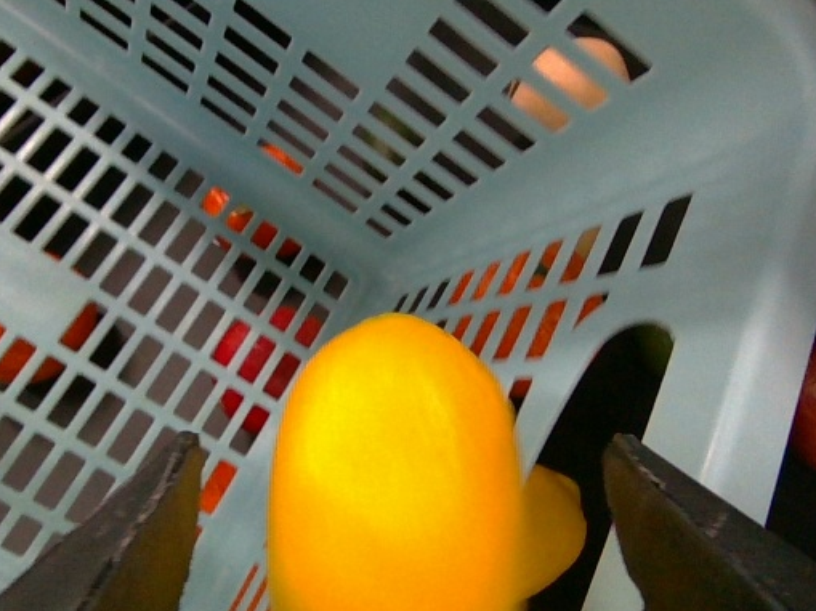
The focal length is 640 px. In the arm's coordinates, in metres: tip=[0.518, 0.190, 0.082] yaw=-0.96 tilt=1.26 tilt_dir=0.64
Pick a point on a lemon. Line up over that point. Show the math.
Lemon: at (404, 570)
Going straight down, the gripper lands at: (400, 529)
Offset right in the image ≈ 0.000 m
Offset up in the image ≈ -0.006 m
Image right, in the arm's axes = (cos(yaw), sin(yaw)) = (cos(-0.96), sin(-0.96)) = (0.574, -0.819)
Image up, in the arm's axes = (-sin(yaw), cos(yaw)) = (0.819, 0.574)
Move = offset right * image right + offset up * image up = 0.000 * (0.574, -0.819) + (-0.006) * (0.819, 0.574) = (-0.005, -0.003) m
Goal = tip + move = (0.518, 0.190) + (-0.005, -0.003) = (0.513, 0.187) m
Distance to move = sqrt((-0.005)^2 + (-0.003)^2) = 0.006 m
Lined up before the move (within 0.02 m)? 0.006 < 0.02, so yes
